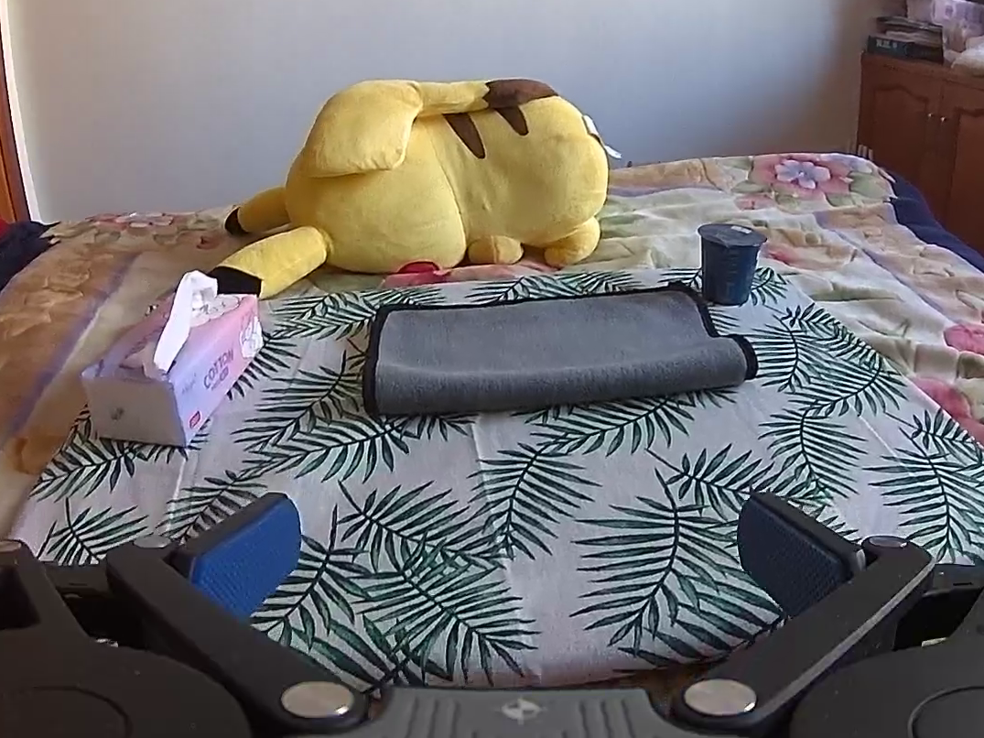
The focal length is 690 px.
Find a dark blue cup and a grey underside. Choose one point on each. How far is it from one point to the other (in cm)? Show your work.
Dark blue cup: at (728, 246), depth: about 60.5 cm
Grey underside: at (590, 349), depth: about 53.4 cm
Difference across the image: about 16.4 cm
Depth difference = 60.5 - 53.4 = 7.1 cm
Total distance = sqrt(difference across the image^2 + depth difference^2) = sqrt(16.4^2 + 7.1^2) = 17.9 cm
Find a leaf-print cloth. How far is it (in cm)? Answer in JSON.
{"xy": [550, 548], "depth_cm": 35.0}
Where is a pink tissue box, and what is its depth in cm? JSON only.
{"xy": [138, 403], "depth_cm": 41.3}
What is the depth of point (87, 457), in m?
0.407
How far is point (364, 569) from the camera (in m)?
0.335
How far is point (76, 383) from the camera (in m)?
0.511
